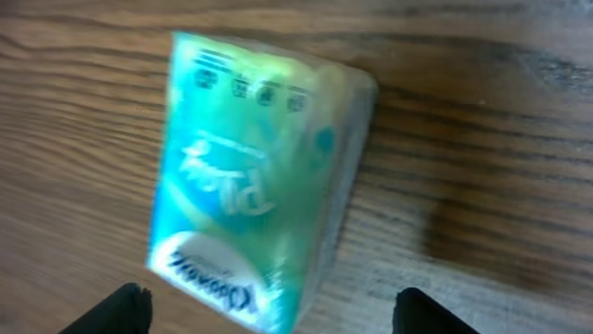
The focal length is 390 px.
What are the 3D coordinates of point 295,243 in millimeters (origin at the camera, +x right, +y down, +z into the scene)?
(0, 19, 94)

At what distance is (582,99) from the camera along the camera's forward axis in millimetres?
92

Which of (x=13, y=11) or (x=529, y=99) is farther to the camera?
(x=13, y=11)

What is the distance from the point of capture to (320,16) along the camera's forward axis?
111 mm

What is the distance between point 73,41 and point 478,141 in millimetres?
152

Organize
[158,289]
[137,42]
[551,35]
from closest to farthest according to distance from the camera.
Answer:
[551,35] → [137,42] → [158,289]

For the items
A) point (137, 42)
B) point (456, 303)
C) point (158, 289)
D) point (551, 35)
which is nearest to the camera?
point (551, 35)

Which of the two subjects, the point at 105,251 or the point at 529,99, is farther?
the point at 105,251

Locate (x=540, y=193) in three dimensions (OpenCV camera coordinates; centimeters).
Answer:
(6.1, 0.7, 9.9)

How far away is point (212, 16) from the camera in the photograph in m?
0.124

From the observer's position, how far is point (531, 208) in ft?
0.329

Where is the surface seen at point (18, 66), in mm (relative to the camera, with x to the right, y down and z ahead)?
(-125, -45, 167)

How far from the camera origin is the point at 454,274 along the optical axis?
111 millimetres

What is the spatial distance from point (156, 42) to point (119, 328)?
0.098 m

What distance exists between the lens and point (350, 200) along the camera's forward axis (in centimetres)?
11.9

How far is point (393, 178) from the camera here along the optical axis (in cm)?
11.2

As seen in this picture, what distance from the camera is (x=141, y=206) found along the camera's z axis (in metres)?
0.154

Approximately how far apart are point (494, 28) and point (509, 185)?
0.040 m

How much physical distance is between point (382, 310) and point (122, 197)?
11.0 centimetres

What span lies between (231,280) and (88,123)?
0.103 meters

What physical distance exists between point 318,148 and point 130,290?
0.174 feet

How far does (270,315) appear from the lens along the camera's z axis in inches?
3.87
